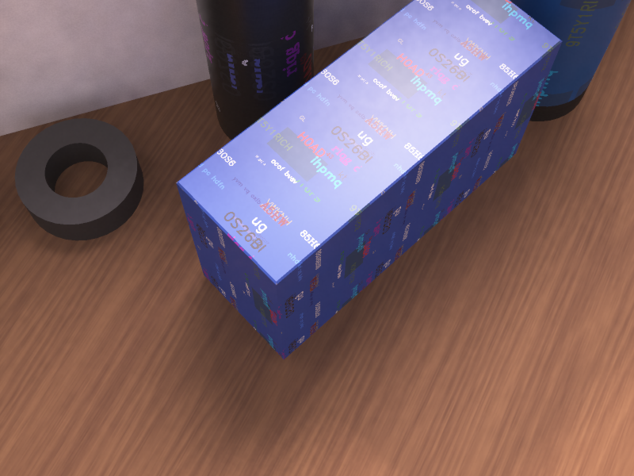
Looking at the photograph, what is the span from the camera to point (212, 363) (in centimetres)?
41.9

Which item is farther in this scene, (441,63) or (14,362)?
(14,362)

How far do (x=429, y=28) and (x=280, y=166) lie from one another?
0.095 metres

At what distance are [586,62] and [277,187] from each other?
185mm

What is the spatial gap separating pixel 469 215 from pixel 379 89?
113 millimetres

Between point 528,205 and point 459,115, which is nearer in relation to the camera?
point 459,115

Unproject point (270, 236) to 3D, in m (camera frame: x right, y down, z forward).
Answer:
(-0.018, -0.001, 0.339)

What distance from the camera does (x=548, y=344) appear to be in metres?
0.424

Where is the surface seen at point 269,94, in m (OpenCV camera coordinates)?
(-0.023, -0.069, 0.417)

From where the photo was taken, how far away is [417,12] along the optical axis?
38.5 cm

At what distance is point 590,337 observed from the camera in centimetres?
42.6

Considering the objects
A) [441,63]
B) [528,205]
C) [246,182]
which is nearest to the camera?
[246,182]

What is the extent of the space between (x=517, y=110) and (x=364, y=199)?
10.7 centimetres

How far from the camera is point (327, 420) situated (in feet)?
1.339

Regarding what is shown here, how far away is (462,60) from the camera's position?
1.228 feet

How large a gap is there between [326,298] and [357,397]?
53mm

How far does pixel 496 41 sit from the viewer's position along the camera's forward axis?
0.379 meters

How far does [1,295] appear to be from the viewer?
0.434 meters

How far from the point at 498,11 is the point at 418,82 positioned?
5.4 centimetres

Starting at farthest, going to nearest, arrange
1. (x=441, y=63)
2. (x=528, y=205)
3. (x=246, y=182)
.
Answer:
1. (x=528, y=205)
2. (x=441, y=63)
3. (x=246, y=182)

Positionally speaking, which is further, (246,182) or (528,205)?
(528,205)

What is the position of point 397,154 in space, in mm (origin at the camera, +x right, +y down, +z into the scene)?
(33, -34, 355)

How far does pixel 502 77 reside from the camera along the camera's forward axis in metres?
0.371
